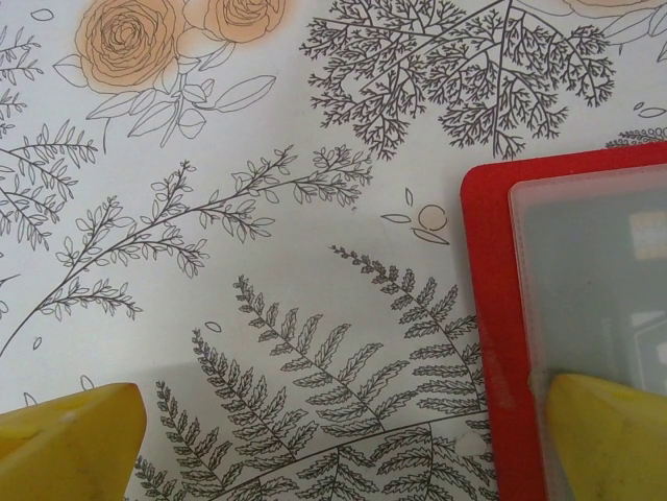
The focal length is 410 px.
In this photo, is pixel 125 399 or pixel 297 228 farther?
pixel 297 228

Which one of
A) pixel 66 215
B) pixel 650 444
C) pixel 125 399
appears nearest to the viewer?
pixel 650 444

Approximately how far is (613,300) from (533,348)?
0.077ft

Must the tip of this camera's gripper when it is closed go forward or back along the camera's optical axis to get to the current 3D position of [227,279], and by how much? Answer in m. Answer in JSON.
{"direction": "forward", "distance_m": 0.023}

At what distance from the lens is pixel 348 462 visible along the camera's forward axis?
10.4cm

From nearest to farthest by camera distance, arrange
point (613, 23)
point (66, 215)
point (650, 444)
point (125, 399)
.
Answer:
point (650, 444), point (125, 399), point (613, 23), point (66, 215)

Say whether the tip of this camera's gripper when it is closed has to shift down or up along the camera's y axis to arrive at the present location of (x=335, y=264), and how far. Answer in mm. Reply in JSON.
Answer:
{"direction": "up", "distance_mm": 31}

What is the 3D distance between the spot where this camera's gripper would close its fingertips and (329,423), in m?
0.017

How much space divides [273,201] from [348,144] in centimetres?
2.7

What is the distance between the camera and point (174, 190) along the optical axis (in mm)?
123

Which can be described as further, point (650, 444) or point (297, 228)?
point (297, 228)

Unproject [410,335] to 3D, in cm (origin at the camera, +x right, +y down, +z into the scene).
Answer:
(1.9, 2.2, 10.6)

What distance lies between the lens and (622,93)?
10.6cm

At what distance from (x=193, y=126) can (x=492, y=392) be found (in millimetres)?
113

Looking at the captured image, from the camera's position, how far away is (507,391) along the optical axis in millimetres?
98

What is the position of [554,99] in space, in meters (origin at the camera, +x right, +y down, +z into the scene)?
(0.059, -0.041, 0.108)

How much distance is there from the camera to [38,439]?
6.7 cm

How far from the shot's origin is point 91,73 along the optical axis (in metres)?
0.134

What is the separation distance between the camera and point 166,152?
0.412ft

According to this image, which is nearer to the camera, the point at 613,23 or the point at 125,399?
the point at 125,399

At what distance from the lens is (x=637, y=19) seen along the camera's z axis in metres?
0.108

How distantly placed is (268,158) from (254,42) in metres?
0.039

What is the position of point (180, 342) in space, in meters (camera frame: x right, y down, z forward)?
(-0.045, 0.026, 0.116)

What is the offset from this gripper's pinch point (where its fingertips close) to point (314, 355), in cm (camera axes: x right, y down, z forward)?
(-0.8, -0.6, 1.6)

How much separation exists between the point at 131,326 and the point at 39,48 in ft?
0.340

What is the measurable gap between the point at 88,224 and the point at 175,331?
0.046 metres

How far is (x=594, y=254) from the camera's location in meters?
0.100
